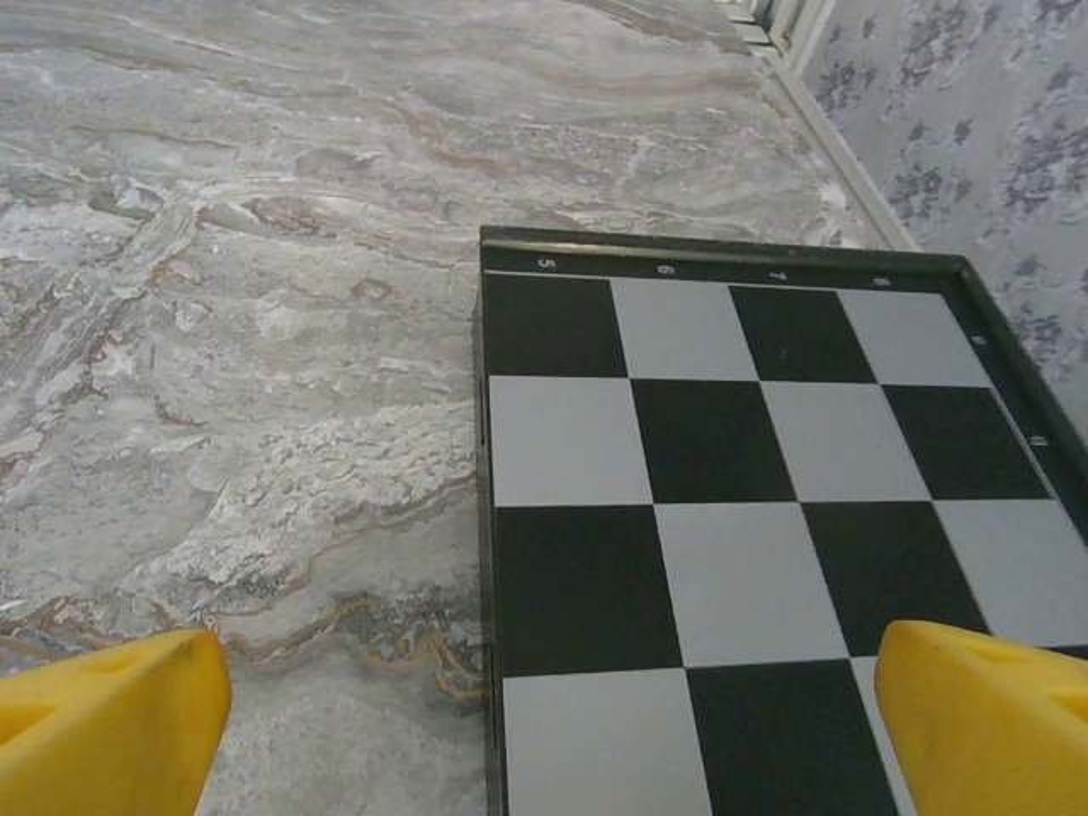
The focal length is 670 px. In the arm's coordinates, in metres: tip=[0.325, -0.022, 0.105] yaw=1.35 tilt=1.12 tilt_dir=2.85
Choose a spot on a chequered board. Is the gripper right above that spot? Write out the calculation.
Chequered board: at (731, 512)
Where the gripper would land: (519, 734)
Offset right in the image ≈ 0.051 m
Offset up in the image ≈ 0.051 m
Image right, in the arm's axes = (cos(yaw), sin(yaw)) = (cos(1.35), sin(1.35)) = (0.219, 0.976)
Image up, in the arm's axes = (-sin(yaw), cos(yaw)) = (-0.976, 0.219)
Move = offset right × image right + offset up × image up = 0.051 × (0.219, 0.976) + 0.051 × (-0.976, 0.219) = (-0.039, 0.061) m
Target = tip + move = (0.325, -0.022) + (-0.039, 0.061) = (0.286, 0.039) m
Length of the move = √((-0.039)² + 0.061²) = 0.072 m
Lined up (within 0.02 m)? 0.072 ≥ 0.02, so no
